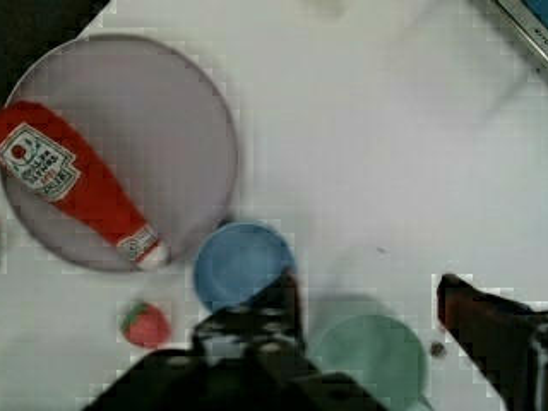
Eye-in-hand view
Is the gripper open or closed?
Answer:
The gripper is open.
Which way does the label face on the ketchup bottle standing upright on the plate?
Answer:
It's lying down, label facing up.
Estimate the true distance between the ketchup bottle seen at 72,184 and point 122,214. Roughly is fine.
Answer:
Roughly 5cm.
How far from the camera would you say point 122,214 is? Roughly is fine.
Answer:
Roughly 50cm.
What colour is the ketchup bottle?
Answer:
The ketchup bottle is red with a white cap.
